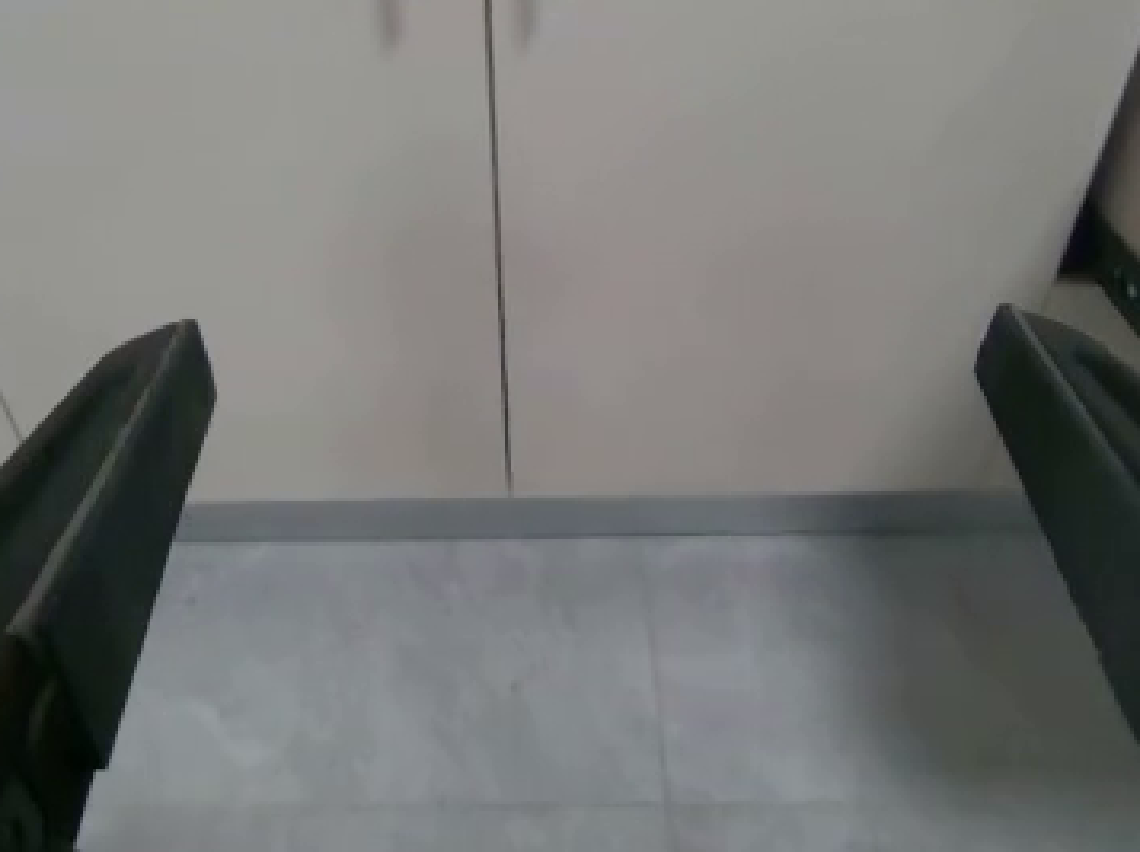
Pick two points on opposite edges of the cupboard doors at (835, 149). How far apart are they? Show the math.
Real span: about 40.2 cm
Edge pixels: (496, 149), (1100, 149)
Span in pixels = 1100 - 496 = 604 px
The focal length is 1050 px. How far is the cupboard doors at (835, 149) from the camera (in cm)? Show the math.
Distance from the camera = focal length * real span / span in pixels = 1050 * 40.2 / 604 = 69.9 cm
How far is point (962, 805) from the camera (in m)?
0.832
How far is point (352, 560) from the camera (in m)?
1.011
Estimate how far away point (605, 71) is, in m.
0.654
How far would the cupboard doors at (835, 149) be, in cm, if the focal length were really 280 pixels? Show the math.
Distance from the camera = focal length * real span / span in pixels = 280 * 40.2 / 604 = 18.6 cm
